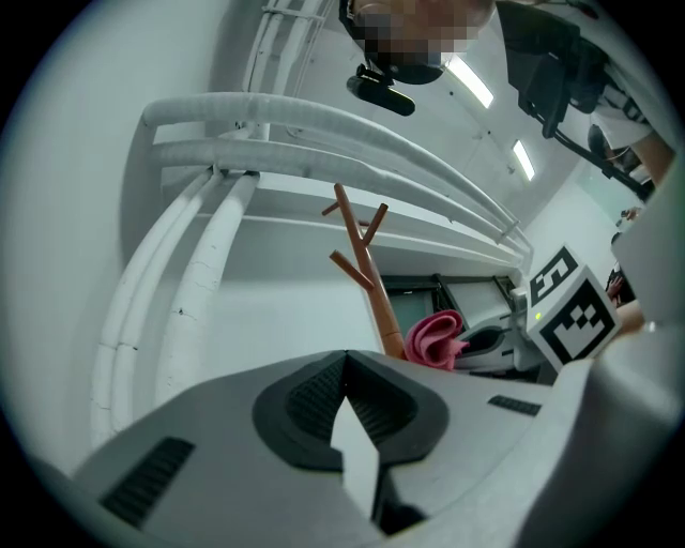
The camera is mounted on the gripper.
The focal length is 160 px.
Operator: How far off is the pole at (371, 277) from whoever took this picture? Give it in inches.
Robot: 10.9
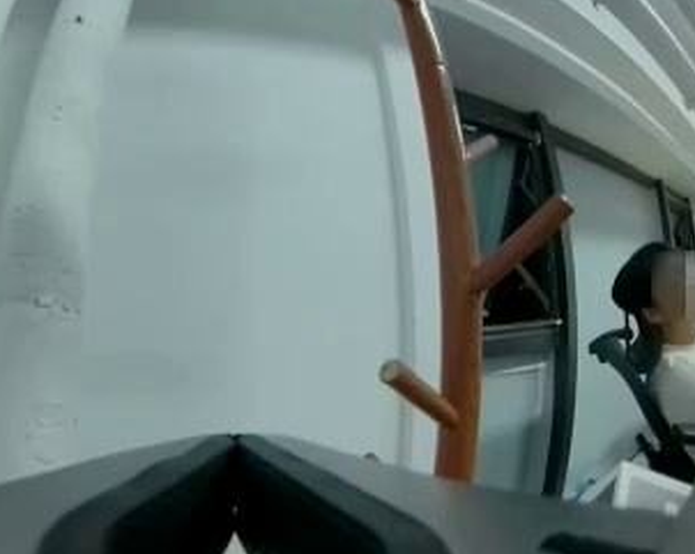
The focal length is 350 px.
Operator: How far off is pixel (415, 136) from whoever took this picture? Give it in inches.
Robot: 27.6
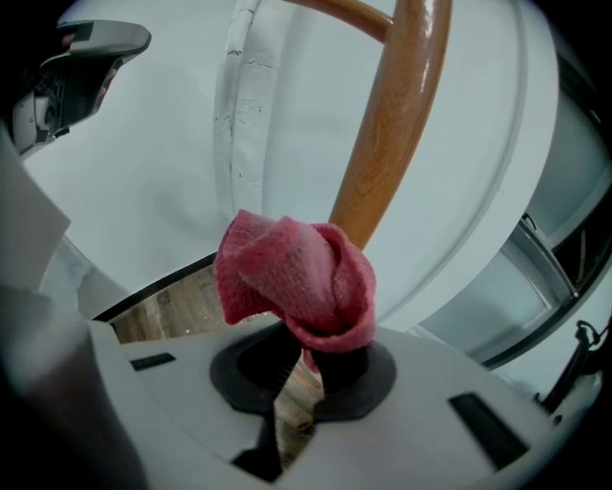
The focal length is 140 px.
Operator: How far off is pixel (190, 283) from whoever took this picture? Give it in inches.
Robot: 33.5
